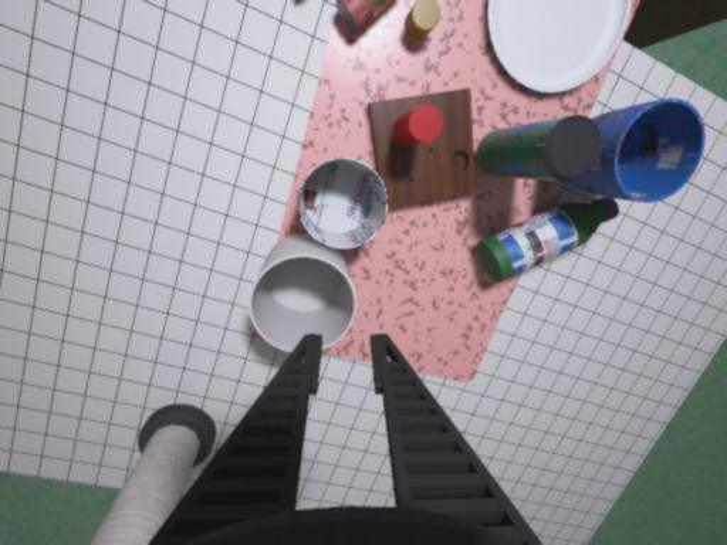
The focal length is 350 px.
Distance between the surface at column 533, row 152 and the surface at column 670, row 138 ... 15.7 centimetres
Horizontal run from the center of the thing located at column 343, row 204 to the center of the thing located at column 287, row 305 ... 9.9 centimetres
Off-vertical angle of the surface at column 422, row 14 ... 89 degrees
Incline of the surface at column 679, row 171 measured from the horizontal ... 89 degrees
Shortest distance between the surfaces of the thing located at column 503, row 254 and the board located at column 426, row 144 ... 5.4 centimetres
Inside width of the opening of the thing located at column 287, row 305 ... 9.5 centimetres
